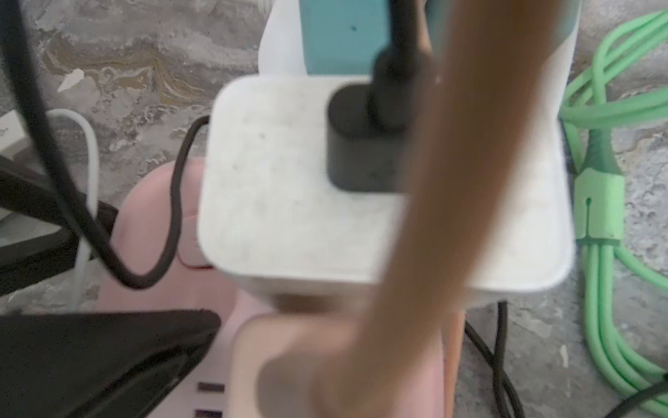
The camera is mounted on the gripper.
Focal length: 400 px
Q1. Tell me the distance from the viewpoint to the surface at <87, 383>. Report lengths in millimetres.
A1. It's roughly 52 millimetres from the lens.

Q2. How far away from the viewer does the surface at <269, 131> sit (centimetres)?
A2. 6.4 centimetres or so.

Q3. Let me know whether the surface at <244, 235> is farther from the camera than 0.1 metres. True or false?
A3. false

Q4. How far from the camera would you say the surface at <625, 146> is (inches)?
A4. That's 6.4 inches.

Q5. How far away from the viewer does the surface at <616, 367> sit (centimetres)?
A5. Roughly 13.8 centimetres from the viewpoint.

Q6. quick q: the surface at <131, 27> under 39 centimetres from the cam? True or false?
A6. true

